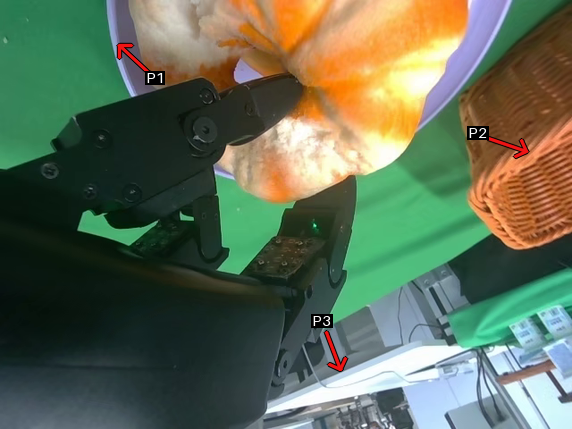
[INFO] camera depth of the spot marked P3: 80.3 centimeters
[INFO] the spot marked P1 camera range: 14.7 centimeters
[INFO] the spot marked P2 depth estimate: 17.9 centimeters
